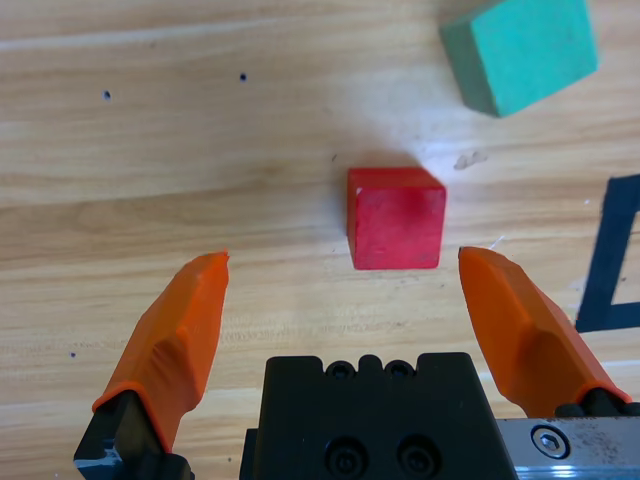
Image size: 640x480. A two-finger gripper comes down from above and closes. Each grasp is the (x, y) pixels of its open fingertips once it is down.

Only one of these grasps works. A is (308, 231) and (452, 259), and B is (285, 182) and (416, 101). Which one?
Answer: A

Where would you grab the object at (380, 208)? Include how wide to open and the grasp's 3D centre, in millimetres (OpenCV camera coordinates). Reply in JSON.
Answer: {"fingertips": [[328, 209], [446, 208]], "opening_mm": 62, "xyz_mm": [36, -18, 204]}

